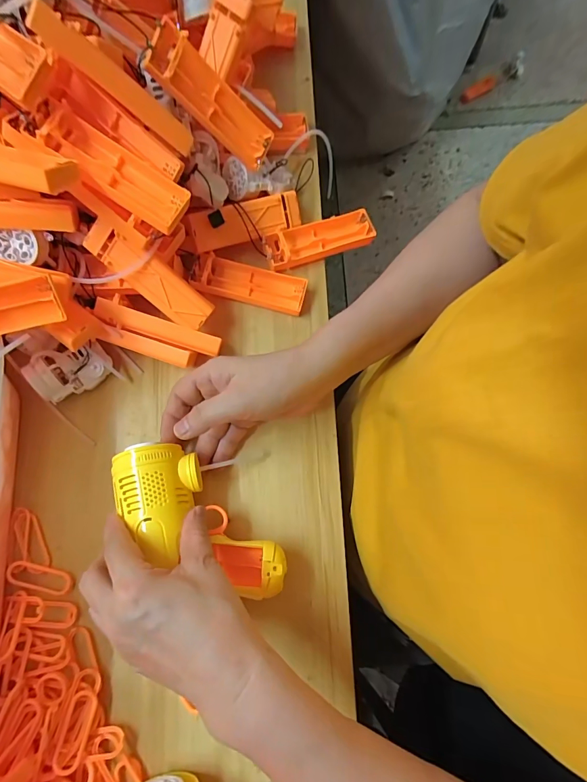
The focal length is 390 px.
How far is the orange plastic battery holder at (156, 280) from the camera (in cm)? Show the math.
Edge pixels: (91, 228), (207, 318)
Real size ≈ 12.1 cm
Apparent size = √((207 − 91)² + (318 − 228)²) = 147 px
Depth = focal length × real size / apparent size = 390 × 12.1 / 147 = 32.1 cm
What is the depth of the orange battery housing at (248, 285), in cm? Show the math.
Edge pixels: (192, 268), (305, 299)
Real size ≈ 11.1 cm
Apparent size = √((305 − 192)² + (299 − 268)²) = 117 px
Depth = focal length × real size / apparent size = 390 × 11.1 / 117 = 37.0 cm
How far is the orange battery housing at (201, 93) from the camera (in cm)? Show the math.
Edge pixels: (152, 37), (263, 158)
Real size ≈ 13.1 cm
Apparent size = √((263 − 152)² + (158 − 37)²) = 164 px
Depth = focal length × real size / apparent size = 390 × 13.1 / 164 = 31.2 cm
